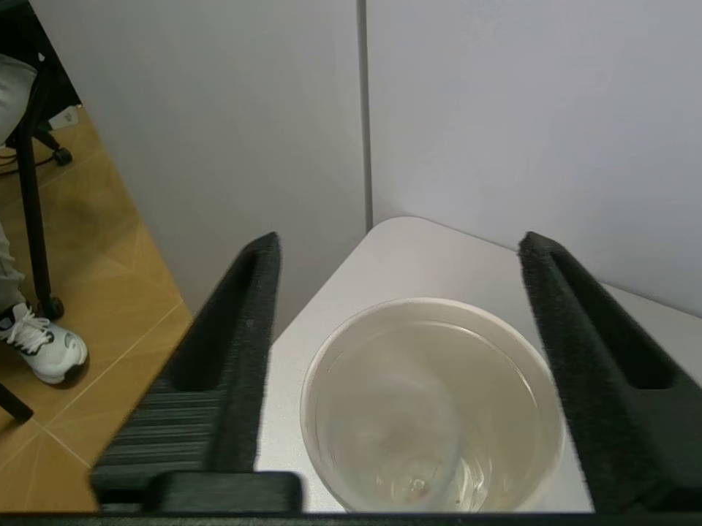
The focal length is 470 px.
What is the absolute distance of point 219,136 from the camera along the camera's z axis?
469 mm

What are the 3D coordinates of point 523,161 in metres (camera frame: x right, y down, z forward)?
(0.107, -0.063, 0.288)

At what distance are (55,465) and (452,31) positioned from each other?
3.979 ft

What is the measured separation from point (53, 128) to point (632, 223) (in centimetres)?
241.0

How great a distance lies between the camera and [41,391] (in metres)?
1.187

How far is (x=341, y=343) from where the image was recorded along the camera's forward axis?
180 mm

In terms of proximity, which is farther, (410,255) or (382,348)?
(410,255)

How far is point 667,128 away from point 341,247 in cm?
29.8

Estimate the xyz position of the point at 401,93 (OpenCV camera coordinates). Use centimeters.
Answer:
(3.4, -11.1, 30.7)

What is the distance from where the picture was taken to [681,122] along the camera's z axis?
224 millimetres

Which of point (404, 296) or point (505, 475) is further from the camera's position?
point (404, 296)

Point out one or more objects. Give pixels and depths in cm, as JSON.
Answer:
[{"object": "cup", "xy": [433, 410], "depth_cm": 17.0}]

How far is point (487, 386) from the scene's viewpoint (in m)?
0.170

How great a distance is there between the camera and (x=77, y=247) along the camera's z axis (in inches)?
60.84

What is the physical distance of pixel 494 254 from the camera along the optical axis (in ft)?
1.120

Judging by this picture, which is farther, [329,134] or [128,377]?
[128,377]

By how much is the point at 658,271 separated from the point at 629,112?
4.20 inches

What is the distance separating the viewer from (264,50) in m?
0.352
